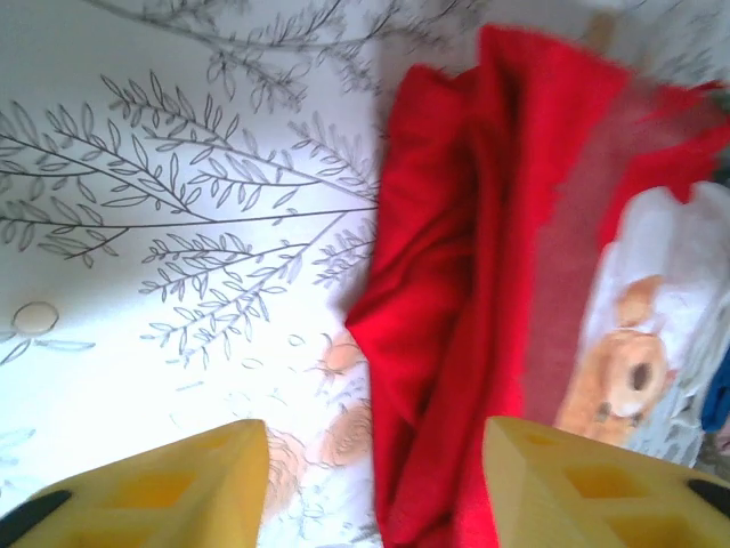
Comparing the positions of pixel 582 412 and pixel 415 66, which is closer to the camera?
pixel 415 66

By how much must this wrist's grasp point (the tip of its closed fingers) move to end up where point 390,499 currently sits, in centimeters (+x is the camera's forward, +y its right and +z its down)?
(9.3, 0.7, 6.0)

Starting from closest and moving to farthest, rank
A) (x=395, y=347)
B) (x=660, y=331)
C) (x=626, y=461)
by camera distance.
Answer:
(x=626, y=461) → (x=395, y=347) → (x=660, y=331)

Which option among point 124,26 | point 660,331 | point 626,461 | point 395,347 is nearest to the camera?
point 626,461

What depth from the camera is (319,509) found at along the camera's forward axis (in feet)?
0.575

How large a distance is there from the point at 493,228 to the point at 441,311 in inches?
1.53

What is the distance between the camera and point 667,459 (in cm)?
49.2

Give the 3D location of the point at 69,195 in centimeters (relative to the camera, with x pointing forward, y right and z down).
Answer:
(9.7, -6.6, -1.7)

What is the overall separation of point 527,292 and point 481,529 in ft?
0.290

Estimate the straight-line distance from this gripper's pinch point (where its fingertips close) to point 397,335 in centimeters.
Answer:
6.3

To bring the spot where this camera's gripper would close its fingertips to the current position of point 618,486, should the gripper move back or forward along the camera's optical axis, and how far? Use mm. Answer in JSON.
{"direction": "back", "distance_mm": 23}

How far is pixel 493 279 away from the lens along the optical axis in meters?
0.132

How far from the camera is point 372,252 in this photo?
153 millimetres

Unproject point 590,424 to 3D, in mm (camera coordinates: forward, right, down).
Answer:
(191, 96, 65)

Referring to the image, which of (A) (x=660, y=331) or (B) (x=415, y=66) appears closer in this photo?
(B) (x=415, y=66)

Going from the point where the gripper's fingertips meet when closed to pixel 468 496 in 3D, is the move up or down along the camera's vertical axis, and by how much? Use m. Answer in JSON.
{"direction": "down", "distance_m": 0.040}

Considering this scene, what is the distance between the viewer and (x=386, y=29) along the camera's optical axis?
130 millimetres

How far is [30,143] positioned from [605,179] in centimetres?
15.7

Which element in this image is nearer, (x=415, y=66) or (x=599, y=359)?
(x=415, y=66)

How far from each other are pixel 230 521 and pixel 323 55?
11.2cm

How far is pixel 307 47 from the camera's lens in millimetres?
118

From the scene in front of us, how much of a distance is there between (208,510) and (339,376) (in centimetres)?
9.8

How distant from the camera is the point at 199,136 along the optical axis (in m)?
0.109

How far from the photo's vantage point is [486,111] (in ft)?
0.394

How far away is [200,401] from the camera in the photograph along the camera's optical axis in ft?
0.428

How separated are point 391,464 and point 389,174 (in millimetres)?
117

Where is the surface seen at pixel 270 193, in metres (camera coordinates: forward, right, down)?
(0.125, -0.028, -0.023)
